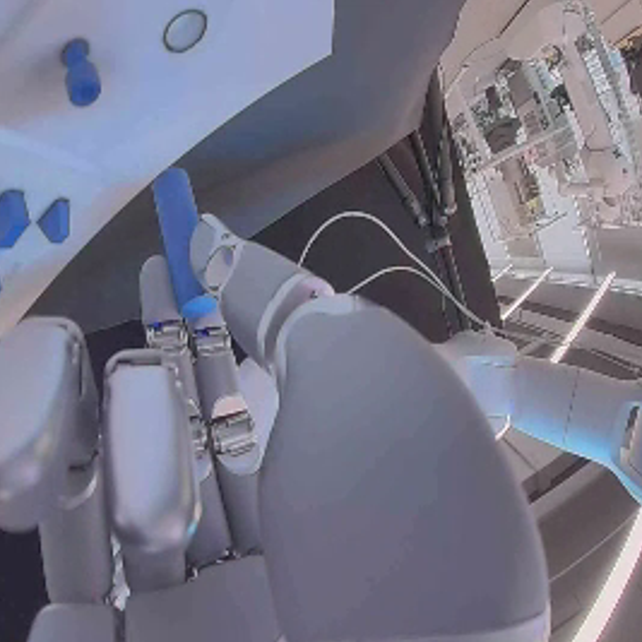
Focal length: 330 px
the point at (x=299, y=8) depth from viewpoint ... 16 centimeters
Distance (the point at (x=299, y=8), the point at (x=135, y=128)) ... 11 centimeters
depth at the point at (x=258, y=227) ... 62 centimeters
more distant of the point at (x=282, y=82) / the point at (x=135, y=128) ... The point at (x=282, y=82)
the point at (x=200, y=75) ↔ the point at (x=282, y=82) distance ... 8 centimeters
